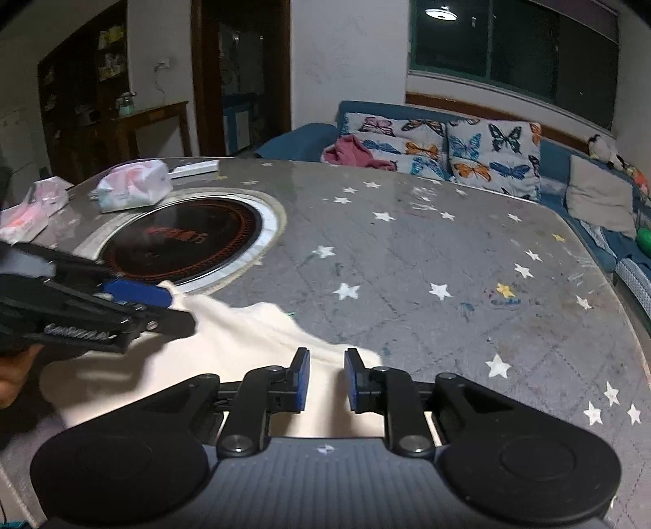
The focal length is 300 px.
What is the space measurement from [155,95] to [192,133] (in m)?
0.557

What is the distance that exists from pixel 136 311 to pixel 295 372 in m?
0.107

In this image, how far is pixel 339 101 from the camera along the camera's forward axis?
1724 mm

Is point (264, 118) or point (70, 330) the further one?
point (264, 118)

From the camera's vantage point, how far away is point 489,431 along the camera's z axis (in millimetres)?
52

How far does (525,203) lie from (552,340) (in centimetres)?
37.8

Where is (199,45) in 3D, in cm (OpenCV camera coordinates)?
(-95.5, -180.4, 162.1)

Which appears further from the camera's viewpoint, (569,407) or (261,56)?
(261,56)

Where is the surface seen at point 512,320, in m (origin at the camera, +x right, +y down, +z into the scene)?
(0.170, 0.034, 0.236)

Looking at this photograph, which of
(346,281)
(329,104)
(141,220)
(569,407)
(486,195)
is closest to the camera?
(569,407)

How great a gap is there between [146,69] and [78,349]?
2.872 metres

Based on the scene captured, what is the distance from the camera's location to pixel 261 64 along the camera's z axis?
3018 mm

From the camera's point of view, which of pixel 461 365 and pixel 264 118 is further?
pixel 264 118

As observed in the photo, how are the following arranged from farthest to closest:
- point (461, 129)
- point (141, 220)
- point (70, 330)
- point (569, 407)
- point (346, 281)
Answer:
point (461, 129) → point (141, 220) → point (346, 281) → point (569, 407) → point (70, 330)

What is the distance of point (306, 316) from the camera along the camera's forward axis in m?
0.241

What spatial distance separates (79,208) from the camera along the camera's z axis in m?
0.459

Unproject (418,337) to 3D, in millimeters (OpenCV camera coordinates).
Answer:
(72, 43, 224)

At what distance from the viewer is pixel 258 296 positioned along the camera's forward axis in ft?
0.857

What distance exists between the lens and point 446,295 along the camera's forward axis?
264 mm

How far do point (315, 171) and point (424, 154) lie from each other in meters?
1.246

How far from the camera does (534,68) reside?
61.73 inches

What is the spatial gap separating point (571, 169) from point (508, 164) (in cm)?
49.9

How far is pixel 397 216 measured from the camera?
392 mm
